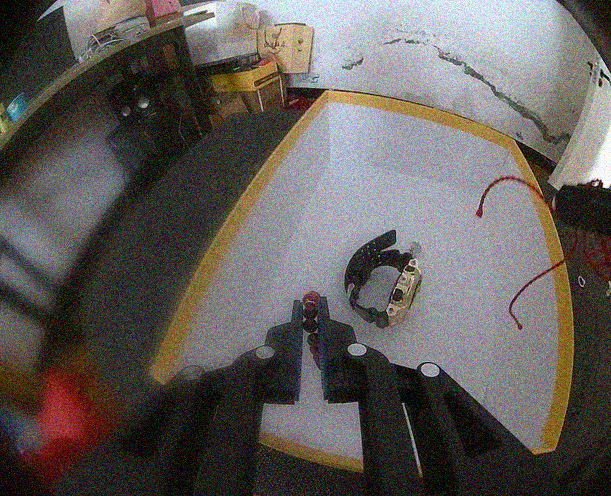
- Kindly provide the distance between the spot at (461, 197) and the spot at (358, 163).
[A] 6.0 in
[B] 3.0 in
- [A]
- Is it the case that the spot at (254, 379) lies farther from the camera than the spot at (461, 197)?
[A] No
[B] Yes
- [A]
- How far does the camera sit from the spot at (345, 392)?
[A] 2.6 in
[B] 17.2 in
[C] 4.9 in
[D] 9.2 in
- [A]
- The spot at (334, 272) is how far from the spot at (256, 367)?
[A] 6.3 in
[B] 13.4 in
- [A]
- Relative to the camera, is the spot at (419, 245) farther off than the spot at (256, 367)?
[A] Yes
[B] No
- [A]
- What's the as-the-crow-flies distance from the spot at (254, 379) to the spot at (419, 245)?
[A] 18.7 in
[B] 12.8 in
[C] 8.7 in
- [C]
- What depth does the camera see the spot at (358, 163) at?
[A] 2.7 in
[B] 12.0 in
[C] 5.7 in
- [B]
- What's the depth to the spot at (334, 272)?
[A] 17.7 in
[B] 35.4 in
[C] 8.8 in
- [C]
